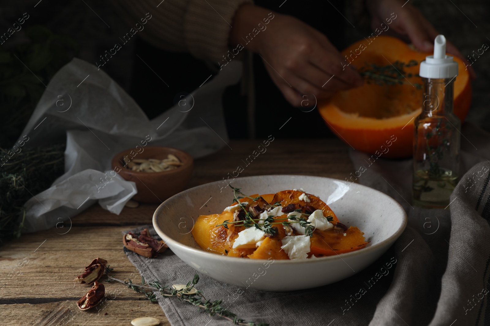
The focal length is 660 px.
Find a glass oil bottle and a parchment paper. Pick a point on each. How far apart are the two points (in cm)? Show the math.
Glass oil bottle: pixel (435, 132), depth ≈ 67.0 cm
Parchment paper: pixel (111, 134), depth ≈ 80.6 cm
Gap in the image plane ≈ 35.8 cm
Depth gap = 80.6 - 67.0 = 13.6 cm
Distance = √(gap in the image plane² + depth gap²) = √(35.8² + 13.6²) = 38.3 cm
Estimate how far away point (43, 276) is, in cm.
57.9
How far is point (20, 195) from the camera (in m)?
0.671
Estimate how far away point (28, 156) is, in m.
0.713
